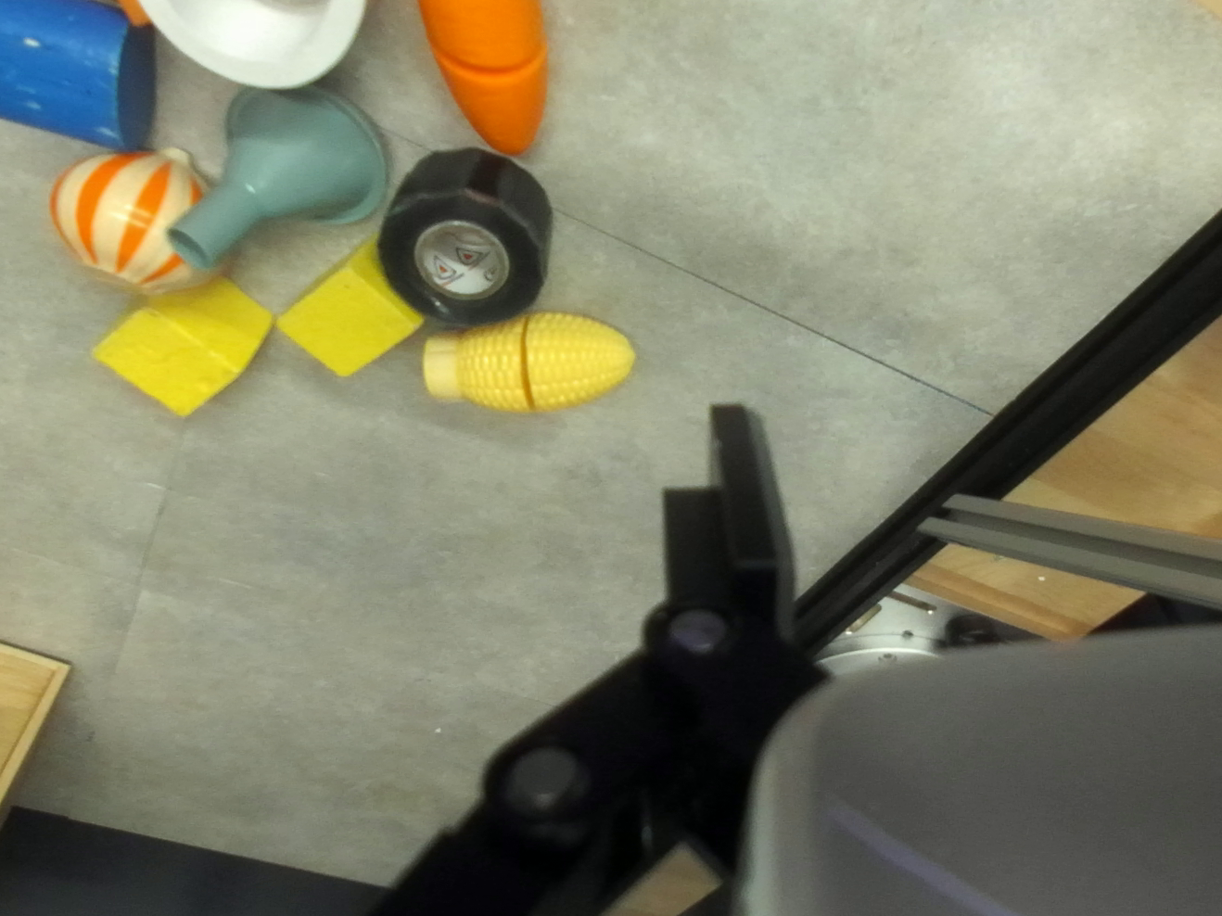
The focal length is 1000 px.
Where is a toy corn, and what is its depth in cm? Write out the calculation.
Pixel: (530, 363)
Endpoints: (422, 374), (634, 352)
Size in pixels = √((634 − 422)² + (374 − 352)²) = 213 px
Real size ≈ 8.0 cm
Depth = focal length × real size ÷ size in pixels = 1000 × 8.0 ÷ 213 = 37.6 cm
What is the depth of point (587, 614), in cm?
52.1
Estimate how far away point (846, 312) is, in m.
0.38
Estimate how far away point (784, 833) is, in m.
0.07
